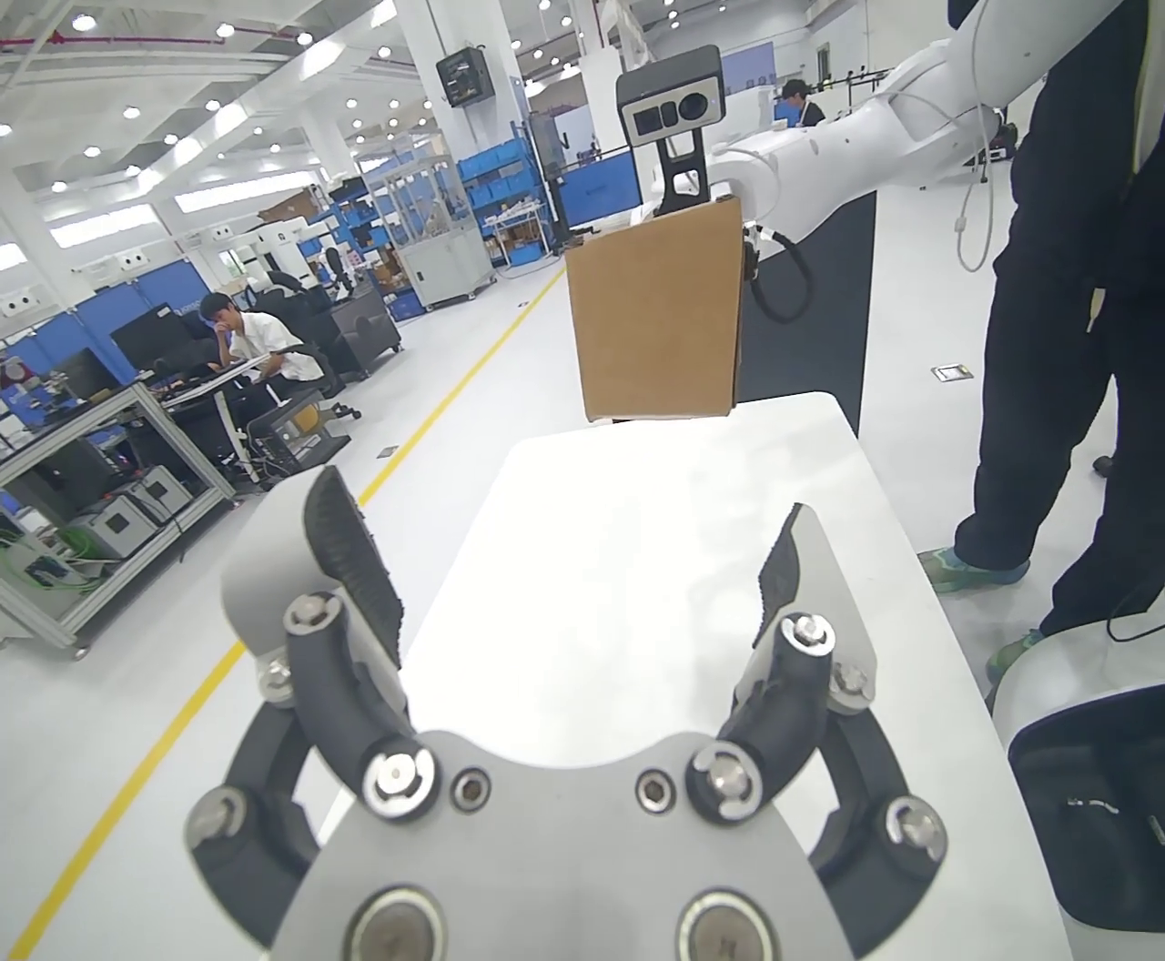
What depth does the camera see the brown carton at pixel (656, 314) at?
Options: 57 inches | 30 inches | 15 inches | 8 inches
8 inches
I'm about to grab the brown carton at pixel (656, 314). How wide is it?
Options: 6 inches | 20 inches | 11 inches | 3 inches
3 inches
